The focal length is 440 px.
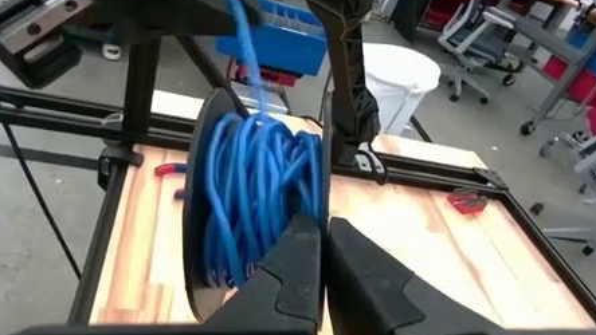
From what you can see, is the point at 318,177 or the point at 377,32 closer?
the point at 318,177

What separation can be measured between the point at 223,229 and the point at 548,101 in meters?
3.843

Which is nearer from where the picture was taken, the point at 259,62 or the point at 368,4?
the point at 368,4

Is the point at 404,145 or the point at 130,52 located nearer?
the point at 130,52

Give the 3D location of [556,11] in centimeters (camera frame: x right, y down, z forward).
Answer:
(216.5, -131.6, 367.9)

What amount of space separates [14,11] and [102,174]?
48.4cm

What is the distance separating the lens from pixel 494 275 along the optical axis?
70.3cm

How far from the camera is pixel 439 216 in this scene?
2.598 feet

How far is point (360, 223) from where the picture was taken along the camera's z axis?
27.75 inches

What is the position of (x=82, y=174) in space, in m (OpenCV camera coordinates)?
(-0.843, 0.028, 1.657)

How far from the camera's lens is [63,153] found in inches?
67.36

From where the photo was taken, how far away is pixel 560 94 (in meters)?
3.324

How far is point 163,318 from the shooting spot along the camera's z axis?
46.7 cm

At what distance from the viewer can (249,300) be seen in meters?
0.064

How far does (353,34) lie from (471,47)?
3.327m

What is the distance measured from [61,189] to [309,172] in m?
1.706

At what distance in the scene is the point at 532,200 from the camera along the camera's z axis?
8.676 feet

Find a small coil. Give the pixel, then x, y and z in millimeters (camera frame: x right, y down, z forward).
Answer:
[254, 198], at (-11, 8, 112)
